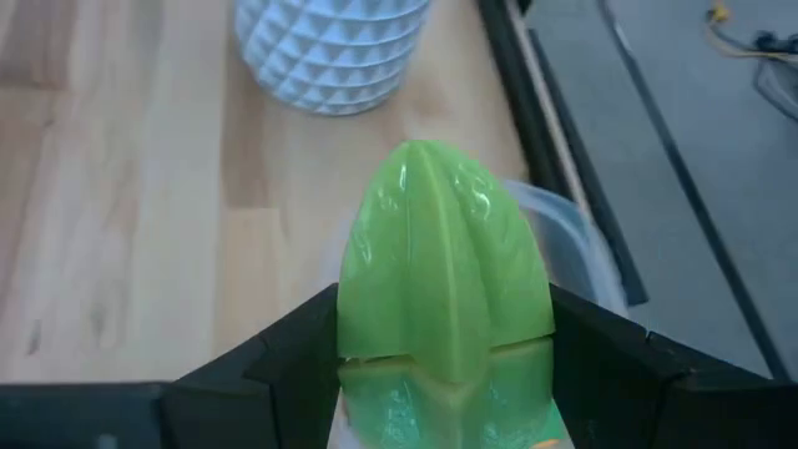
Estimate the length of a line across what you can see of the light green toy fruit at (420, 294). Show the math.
Real size ≈ 4.7 cm
Endpoints: (338, 294), (550, 294)
Size in the image = 550 − 338 = 212 px
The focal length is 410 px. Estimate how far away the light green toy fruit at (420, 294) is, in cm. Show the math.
Depth = focal length × real size ÷ size in the image = 410 × 4.7 ÷ 212 = 9.1 cm
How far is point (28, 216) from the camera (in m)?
0.220
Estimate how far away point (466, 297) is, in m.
0.083
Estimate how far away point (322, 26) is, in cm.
22.3
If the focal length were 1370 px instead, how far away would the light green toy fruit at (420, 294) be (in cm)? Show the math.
Depth = focal length × real size ÷ size in the image = 1370 × 4.7 ÷ 212 = 30.4 cm
